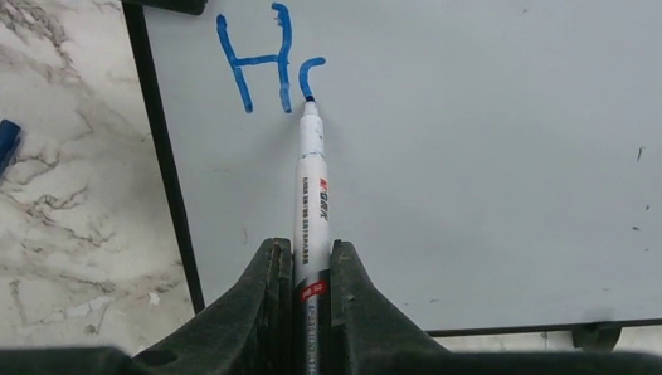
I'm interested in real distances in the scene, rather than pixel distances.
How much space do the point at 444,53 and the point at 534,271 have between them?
0.137 m

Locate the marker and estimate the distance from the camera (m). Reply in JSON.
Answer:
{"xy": [310, 174], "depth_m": 0.158}

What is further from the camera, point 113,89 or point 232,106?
point 113,89

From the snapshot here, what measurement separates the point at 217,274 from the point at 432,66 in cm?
13.7

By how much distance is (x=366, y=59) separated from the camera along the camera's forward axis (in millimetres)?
181

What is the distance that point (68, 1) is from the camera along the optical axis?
344 millimetres

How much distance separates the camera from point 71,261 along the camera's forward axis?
311mm

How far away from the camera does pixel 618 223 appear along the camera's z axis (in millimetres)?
248

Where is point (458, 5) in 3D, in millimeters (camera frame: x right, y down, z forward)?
(40, -57, 170)

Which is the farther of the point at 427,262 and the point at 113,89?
the point at 113,89

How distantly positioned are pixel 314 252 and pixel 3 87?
0.954 ft

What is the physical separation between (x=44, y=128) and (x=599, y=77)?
29.8 centimetres

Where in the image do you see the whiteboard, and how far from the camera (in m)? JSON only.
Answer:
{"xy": [577, 130], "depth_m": 0.209}

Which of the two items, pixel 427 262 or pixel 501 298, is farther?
pixel 501 298

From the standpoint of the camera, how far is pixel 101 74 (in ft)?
1.103

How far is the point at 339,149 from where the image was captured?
207 millimetres

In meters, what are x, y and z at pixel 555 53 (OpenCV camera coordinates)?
(0.077, -0.046, 0.185)

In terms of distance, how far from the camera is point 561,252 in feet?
0.850

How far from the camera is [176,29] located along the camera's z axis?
16.9 cm
